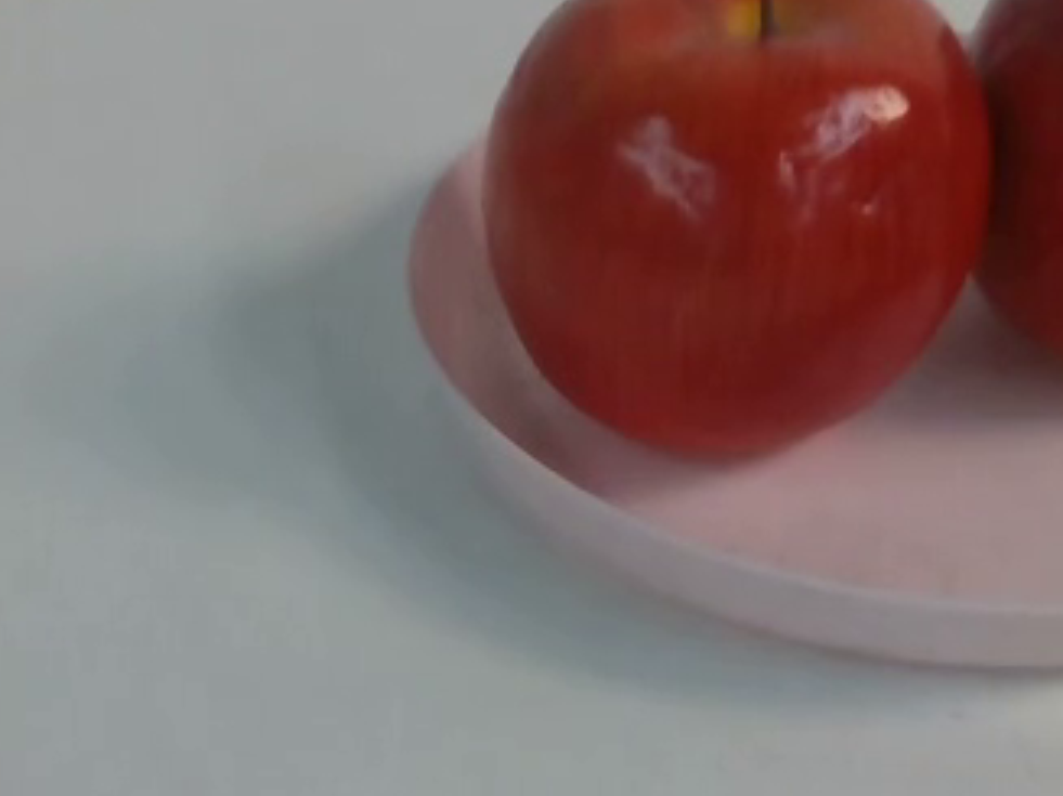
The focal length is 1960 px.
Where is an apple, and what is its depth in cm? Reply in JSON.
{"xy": [742, 141], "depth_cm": 28.8}
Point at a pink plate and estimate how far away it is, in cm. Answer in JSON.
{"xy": [1022, 511], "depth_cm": 32.8}
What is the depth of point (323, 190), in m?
0.423
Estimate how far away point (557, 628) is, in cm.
31.6
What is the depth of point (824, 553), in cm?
32.3
